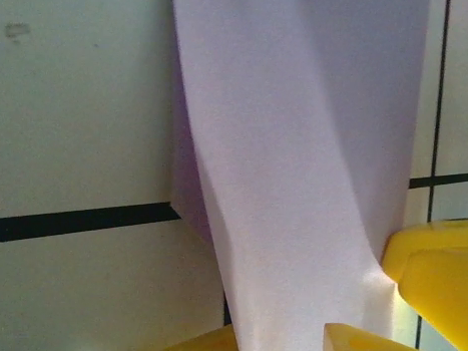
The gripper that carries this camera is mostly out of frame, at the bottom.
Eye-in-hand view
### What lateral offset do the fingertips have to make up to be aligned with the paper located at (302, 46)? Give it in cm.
Right by 0.3 cm

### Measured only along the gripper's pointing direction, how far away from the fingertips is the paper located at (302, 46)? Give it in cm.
4.1 cm

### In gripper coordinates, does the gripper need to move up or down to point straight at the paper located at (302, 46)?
Up

